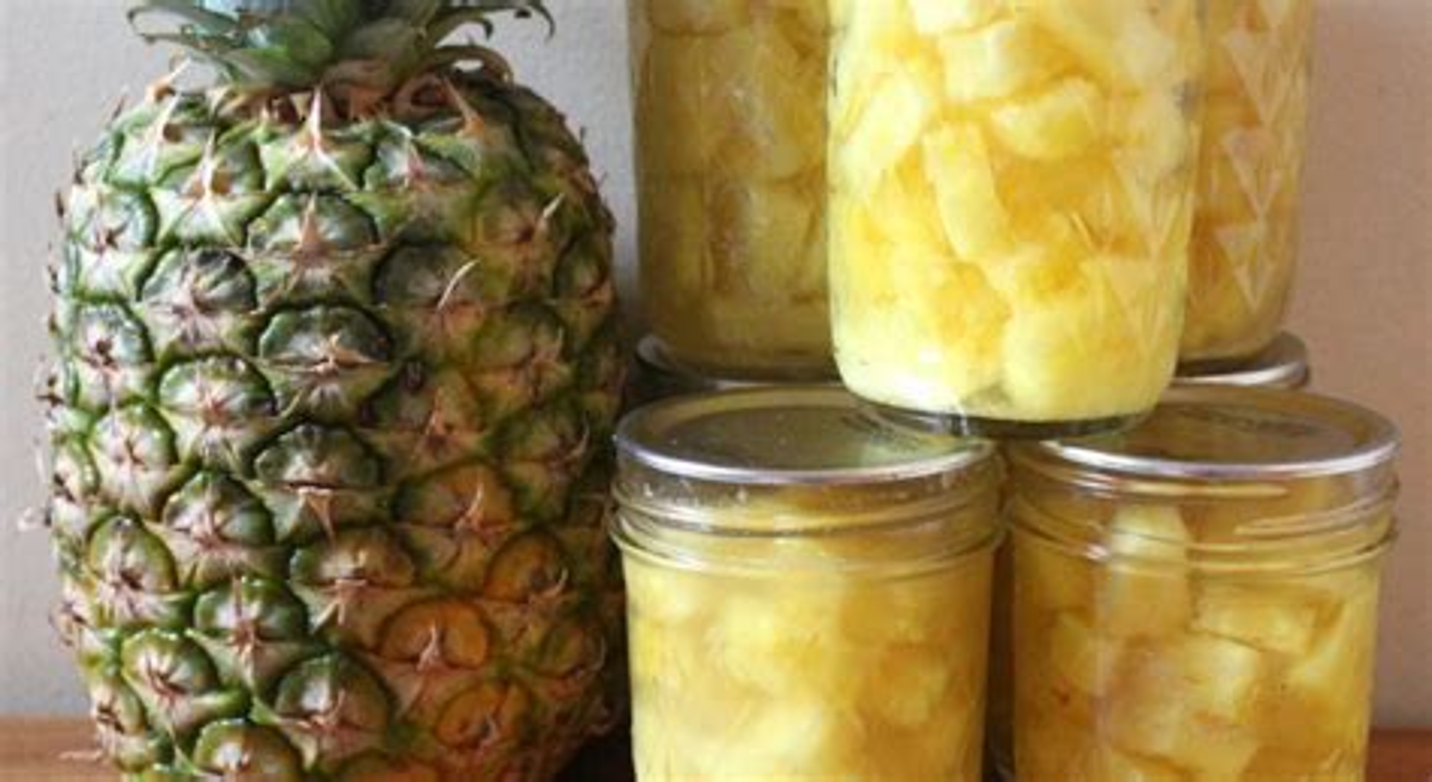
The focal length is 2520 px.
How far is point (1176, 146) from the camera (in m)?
0.541
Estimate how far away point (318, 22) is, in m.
0.561
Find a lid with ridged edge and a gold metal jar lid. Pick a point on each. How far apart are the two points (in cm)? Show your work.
Lid with ridged edge: at (786, 439), depth ≈ 57.2 cm
Gold metal jar lid: at (1237, 439), depth ≈ 57.2 cm
Offset across the image ≈ 10.2 cm
Depth offset = 57.2 − 57.2 = 0.0 cm
Total distance = √(offset across the image² + depth offset²) = √(10.2² + 0.0²) = 10.2 cm
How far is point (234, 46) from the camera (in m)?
0.565
